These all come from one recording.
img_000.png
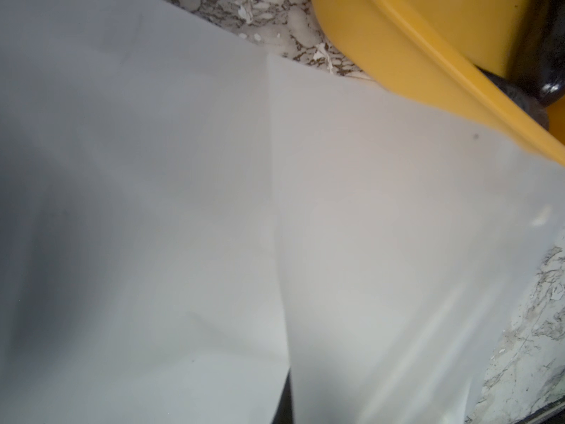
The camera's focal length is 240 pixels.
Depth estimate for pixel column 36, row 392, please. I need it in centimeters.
~14.5 cm.
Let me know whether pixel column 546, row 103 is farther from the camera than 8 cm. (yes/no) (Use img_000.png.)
Yes.
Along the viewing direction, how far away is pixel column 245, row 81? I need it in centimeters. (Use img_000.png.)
~15.2 cm.
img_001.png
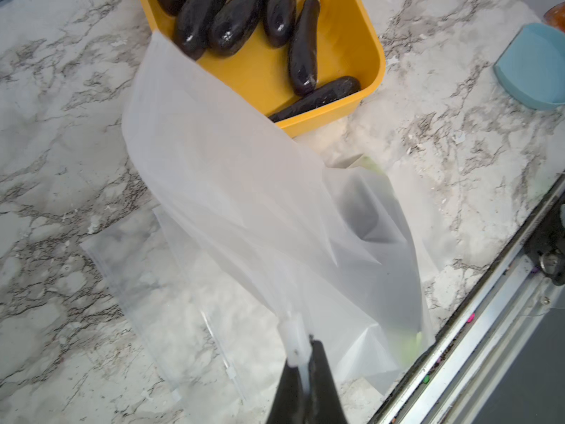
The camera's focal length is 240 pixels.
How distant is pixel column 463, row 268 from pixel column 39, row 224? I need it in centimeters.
~55.1 cm.
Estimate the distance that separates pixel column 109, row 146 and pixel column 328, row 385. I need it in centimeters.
~37.0 cm.
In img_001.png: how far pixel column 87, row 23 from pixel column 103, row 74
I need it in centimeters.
~7.7 cm.
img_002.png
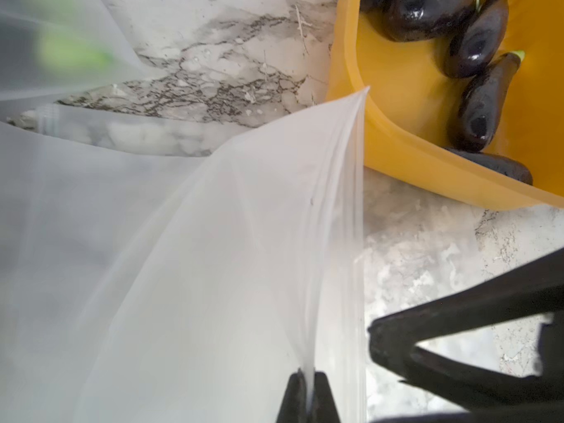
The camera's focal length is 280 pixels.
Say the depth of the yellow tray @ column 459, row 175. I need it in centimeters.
~19.5 cm.
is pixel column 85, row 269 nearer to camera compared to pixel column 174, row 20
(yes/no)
Yes.
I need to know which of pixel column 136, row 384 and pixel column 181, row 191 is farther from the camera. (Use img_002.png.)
Pixel column 181, row 191.
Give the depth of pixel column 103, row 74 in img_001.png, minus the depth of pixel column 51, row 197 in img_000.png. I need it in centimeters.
20.9 cm.
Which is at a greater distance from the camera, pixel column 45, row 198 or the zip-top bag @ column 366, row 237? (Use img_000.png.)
The zip-top bag @ column 366, row 237.
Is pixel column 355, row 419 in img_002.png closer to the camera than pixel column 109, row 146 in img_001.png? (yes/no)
Yes.
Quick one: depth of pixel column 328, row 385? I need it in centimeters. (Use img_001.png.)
~7.1 cm.
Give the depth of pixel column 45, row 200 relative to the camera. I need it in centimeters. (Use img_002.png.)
~17.3 cm.
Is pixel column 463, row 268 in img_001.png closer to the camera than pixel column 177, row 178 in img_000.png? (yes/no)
No.
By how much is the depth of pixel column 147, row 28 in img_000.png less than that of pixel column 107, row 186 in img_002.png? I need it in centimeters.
4.6 cm.
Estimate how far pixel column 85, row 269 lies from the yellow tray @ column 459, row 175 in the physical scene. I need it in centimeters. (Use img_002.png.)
~25.2 cm.
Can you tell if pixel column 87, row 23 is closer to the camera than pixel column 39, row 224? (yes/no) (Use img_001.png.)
No.
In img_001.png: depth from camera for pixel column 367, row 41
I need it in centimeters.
~30.7 cm.
